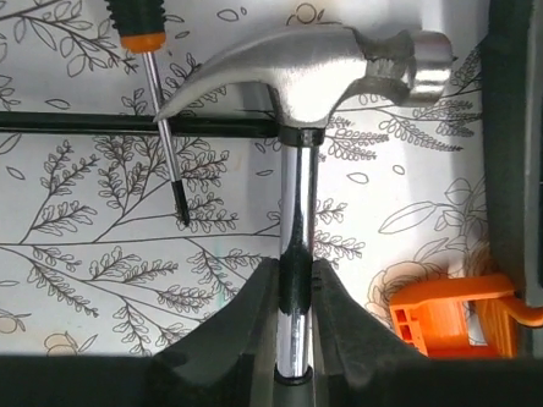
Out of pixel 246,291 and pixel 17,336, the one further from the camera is pixel 17,336.
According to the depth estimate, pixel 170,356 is 0.076 m from the camera.
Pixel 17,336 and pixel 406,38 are 0.148 m apart.
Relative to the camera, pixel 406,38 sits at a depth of 0.118 m.
